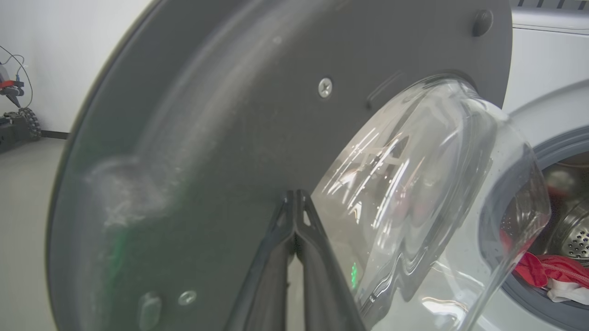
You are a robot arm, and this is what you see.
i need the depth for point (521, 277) 39.9 centimeters
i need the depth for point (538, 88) 30.8 centimeters
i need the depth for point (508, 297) 39.7 centimeters
